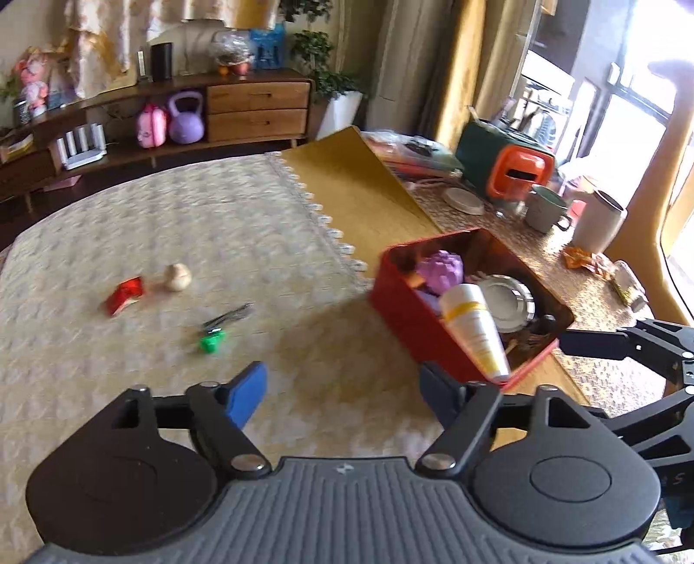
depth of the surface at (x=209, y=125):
51.6 in
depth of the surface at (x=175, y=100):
47.1 in
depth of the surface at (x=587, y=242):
20.5 in
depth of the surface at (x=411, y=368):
12.1 in
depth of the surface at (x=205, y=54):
50.5 in
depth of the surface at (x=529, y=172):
22.0 in
